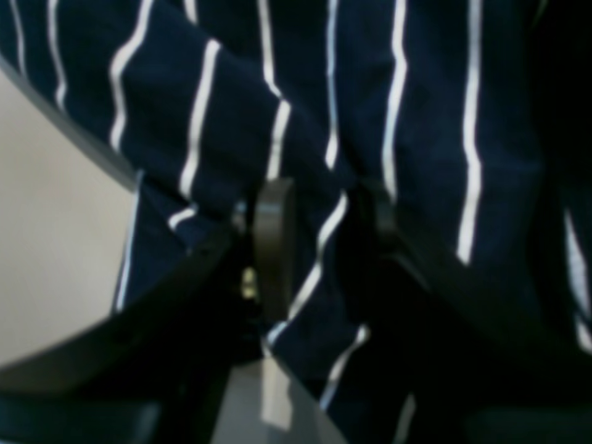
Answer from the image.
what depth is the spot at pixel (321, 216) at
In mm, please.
Roughly 115 mm from the viewpoint.

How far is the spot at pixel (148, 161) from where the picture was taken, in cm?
13.0 cm or so.

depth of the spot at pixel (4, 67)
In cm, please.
About 17.8 cm.

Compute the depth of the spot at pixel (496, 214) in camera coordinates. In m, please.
The spot at pixel (496, 214) sits about 0.097 m away.

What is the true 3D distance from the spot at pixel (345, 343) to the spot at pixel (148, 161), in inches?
Close to 3.8 in.

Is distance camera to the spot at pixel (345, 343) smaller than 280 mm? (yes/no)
Yes.

